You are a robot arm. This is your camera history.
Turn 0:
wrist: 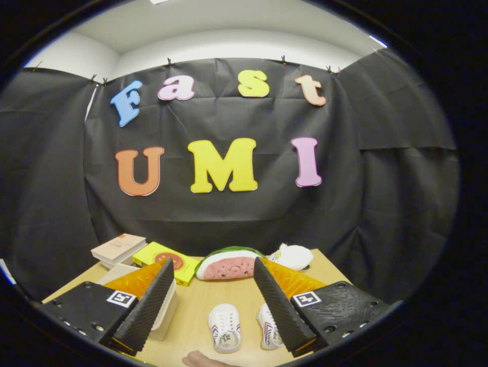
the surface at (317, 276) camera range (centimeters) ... 51
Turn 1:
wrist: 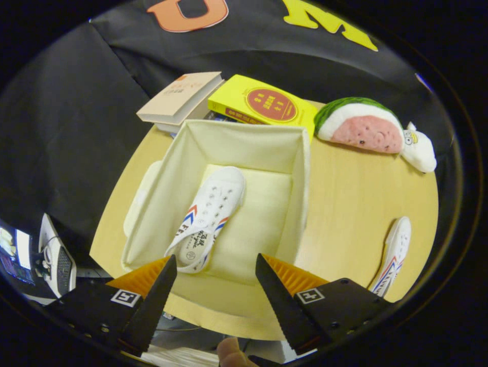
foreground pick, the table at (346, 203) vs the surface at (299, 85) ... table at (346, 203)
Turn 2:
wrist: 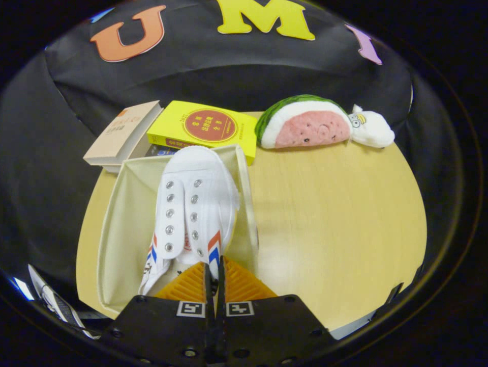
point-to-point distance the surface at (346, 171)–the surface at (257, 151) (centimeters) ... 24
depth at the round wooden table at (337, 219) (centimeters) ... 29
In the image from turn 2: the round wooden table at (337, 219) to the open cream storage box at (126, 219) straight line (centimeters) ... 38
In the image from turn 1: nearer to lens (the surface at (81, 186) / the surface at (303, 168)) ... surface at (303, 168)
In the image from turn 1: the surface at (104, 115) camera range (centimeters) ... 45
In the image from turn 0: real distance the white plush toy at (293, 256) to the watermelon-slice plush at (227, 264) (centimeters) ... 25
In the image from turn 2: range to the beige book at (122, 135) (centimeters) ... 30
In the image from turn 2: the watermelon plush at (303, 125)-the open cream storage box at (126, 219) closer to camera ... open cream storage box
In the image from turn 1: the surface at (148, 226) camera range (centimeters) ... 20
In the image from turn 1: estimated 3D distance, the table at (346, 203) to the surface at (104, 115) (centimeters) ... 92
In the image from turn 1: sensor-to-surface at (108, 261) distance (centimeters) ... 27
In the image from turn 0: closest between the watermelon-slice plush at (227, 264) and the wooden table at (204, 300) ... wooden table
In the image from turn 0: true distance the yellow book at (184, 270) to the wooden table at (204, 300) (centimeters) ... 17
